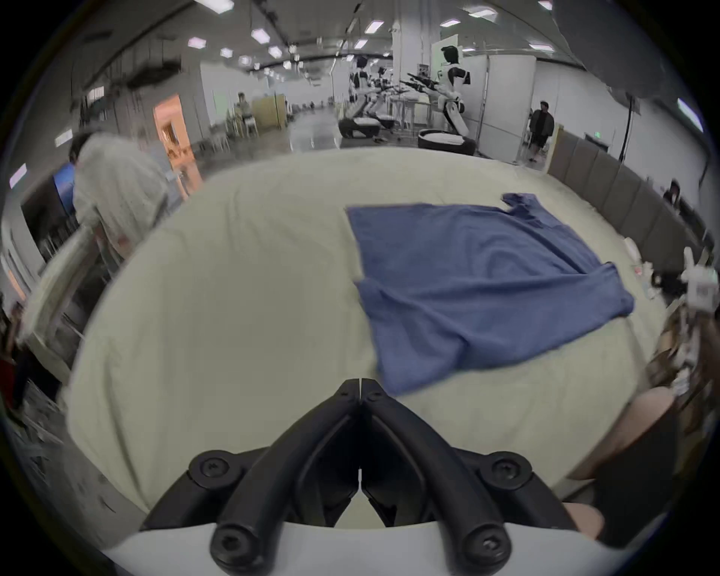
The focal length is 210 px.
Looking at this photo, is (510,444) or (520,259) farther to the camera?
(520,259)

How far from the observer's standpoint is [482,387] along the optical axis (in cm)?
18.1

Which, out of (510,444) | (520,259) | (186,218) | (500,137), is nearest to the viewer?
(510,444)

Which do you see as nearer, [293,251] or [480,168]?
[293,251]

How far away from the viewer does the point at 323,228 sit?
0.362 m

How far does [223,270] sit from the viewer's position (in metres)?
0.297

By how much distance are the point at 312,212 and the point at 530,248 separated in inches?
17.73

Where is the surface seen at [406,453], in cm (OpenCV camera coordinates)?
(1.8, 6.3, 6.5)

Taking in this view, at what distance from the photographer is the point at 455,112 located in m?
1.809

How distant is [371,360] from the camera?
206 millimetres

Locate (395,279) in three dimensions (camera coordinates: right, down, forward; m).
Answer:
(0.046, -0.013, 0.277)

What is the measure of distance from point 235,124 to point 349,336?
792.1cm

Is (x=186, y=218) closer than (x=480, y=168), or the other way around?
(x=186, y=218)

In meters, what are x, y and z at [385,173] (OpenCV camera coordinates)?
(0.073, -0.334, 0.558)

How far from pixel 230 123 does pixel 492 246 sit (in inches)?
309.94

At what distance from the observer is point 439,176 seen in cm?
56.6

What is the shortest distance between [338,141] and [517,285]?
3762 mm

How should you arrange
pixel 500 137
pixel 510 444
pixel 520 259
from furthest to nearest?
pixel 500 137 → pixel 520 259 → pixel 510 444

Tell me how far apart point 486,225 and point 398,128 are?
4951 millimetres

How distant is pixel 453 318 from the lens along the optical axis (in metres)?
0.237

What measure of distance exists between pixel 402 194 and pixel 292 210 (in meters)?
0.252

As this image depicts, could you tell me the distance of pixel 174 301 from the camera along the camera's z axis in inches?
9.99

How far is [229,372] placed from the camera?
19.0cm
